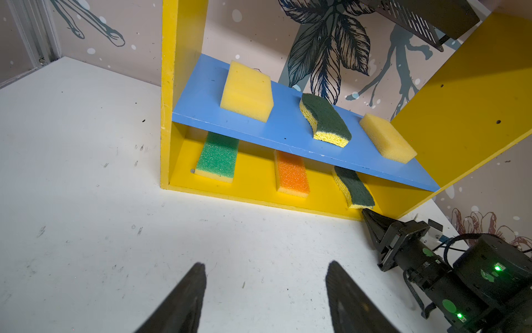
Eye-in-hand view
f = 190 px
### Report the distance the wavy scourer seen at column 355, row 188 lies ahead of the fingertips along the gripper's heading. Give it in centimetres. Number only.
31.8

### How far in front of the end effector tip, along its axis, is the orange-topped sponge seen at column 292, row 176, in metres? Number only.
0.283

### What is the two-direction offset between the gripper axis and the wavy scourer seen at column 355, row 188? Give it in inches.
8.9 right, then 6.7 down

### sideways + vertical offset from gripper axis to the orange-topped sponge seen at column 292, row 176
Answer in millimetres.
62 right, then 117 down

